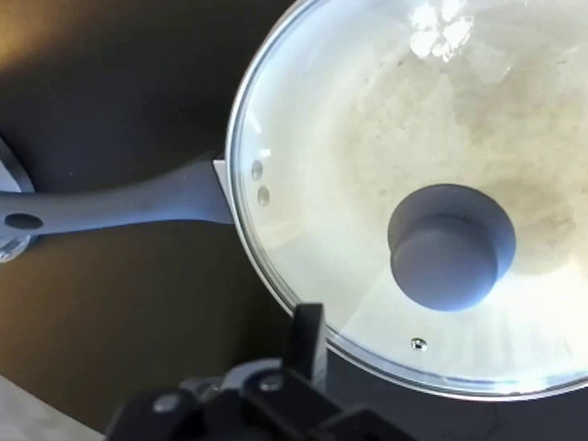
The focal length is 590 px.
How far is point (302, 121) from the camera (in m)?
0.379
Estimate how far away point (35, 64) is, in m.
0.427
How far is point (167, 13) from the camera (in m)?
0.379
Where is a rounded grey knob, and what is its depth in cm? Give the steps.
Pixel: (449, 247)
Endpoints: (451, 184), (451, 311)
Span in pixels = 311 - 184 = 127 px
Real span ~ 6.2 cm
Depth = focal length * real span / span in pixels = 590 * 6.2 / 127 = 28.8 cm
